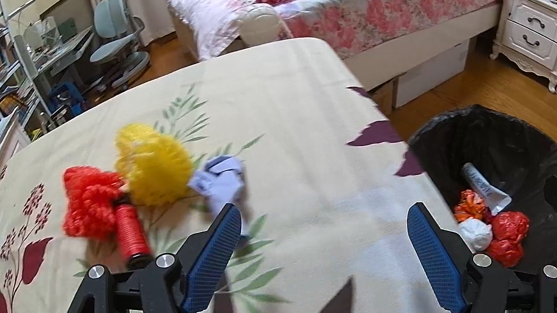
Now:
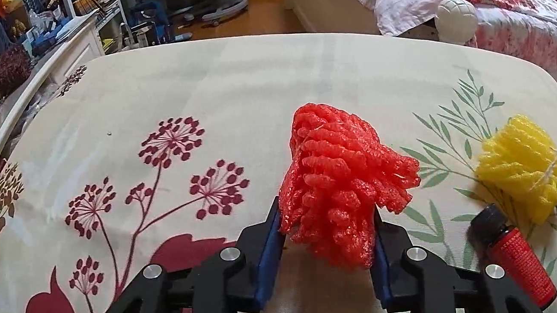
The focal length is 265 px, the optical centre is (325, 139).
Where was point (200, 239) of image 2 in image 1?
[35, 244]
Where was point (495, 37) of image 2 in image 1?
[322, 21]
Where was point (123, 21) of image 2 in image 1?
[44, 109]
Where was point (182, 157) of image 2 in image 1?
[34, 207]
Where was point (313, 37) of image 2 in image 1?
[103, 105]
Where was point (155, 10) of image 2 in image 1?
[69, 91]
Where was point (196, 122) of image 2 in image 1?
[41, 186]
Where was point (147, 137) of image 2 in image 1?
[26, 202]
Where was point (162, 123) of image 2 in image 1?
[31, 192]
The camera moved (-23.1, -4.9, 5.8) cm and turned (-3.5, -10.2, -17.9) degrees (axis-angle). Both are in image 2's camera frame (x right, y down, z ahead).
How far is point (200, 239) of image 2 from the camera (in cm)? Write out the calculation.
Same point in image 1: (35, 244)
Lens distortion: too large to triangulate
Depth ≈ 12.7 cm
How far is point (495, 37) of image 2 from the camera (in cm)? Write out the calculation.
Same point in image 1: (322, 21)
Lens distortion: too large to triangulate
Depth ≈ 52.3 cm
